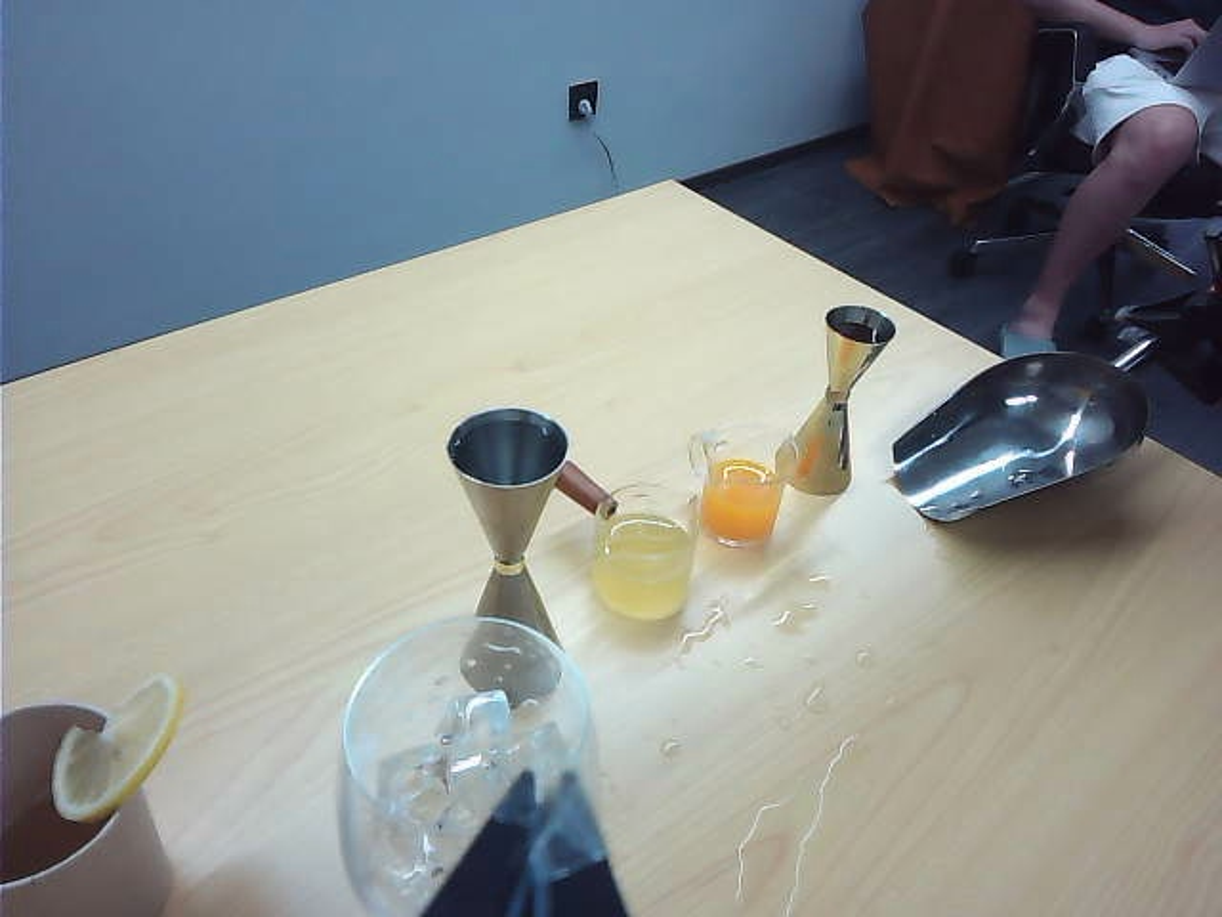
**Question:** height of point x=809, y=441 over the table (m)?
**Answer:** 0.033 m.

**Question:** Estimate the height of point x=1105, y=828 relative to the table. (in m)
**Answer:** 0.000 m.

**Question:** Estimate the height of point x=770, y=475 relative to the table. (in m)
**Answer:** 0.046 m.

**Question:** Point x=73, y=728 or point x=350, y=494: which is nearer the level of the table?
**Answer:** Point x=350, y=494.

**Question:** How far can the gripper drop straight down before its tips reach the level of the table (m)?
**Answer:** 0.315 m.

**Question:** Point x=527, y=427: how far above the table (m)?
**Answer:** 0.156 m.

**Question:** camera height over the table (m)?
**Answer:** 0.407 m.

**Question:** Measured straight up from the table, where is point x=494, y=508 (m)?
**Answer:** 0.144 m.

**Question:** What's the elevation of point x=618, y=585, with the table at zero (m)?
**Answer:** 0.020 m.

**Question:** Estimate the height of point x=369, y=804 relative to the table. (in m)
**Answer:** 0.195 m.

